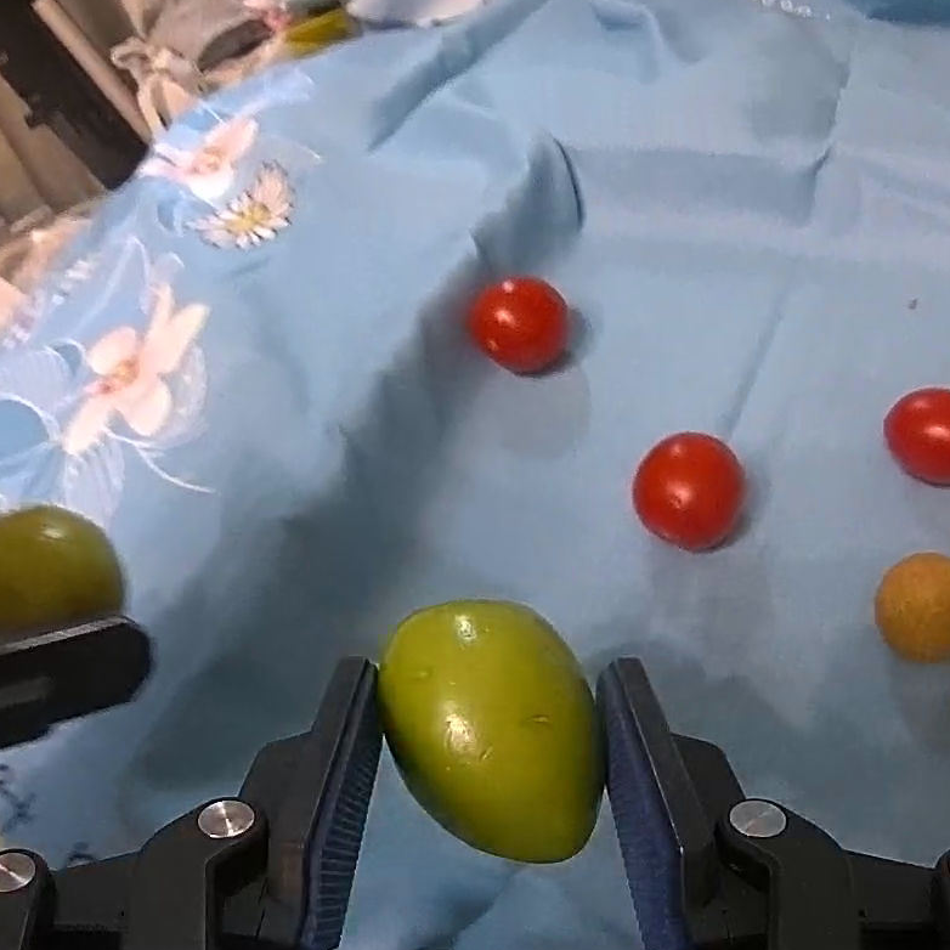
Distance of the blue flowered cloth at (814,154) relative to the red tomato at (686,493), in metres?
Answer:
~0.15 m
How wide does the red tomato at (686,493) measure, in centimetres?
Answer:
~3 cm
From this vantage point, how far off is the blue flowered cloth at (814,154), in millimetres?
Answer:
~236 mm
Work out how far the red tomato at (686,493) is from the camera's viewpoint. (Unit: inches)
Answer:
~7 in
